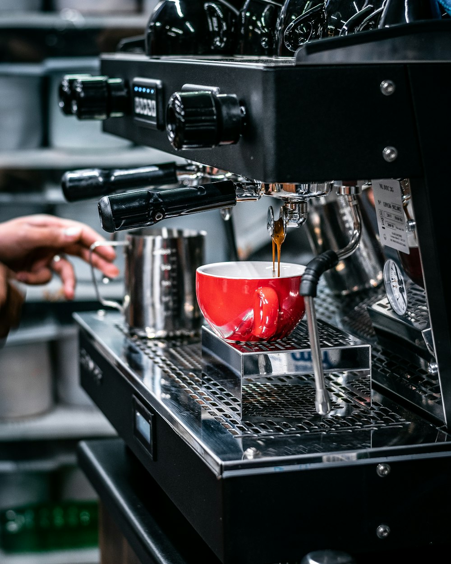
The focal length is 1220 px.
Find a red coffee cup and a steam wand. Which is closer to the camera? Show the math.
Red coffee cup: at (250, 299), depth ≈ 108.2 cm
Steam wand: at (311, 293), depth ≈ 96.2 cm
Compare the depths: 96.2 < 108.2
Closer to the camera: steam wand
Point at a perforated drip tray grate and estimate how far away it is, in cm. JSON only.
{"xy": [270, 398], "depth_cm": 109.0}
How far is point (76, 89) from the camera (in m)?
1.297
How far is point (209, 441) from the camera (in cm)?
98.7
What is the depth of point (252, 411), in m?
1.061
